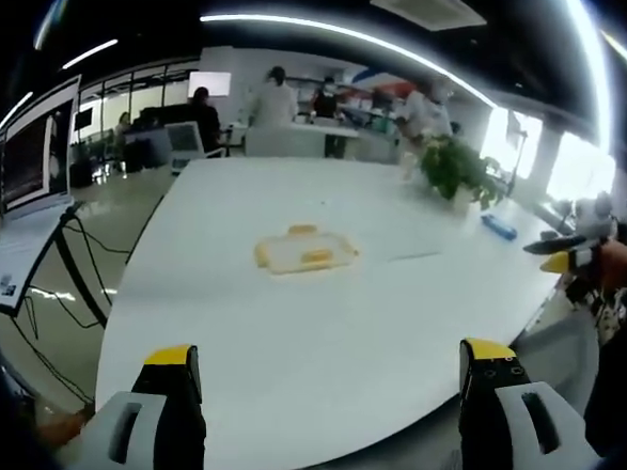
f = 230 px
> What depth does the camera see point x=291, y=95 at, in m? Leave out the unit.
2.118
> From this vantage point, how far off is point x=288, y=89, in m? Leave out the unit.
2.075
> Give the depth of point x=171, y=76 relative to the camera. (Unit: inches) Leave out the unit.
139.8
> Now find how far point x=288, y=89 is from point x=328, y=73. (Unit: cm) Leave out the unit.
327.2
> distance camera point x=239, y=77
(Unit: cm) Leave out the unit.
386.1
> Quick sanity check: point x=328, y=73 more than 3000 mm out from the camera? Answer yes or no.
yes
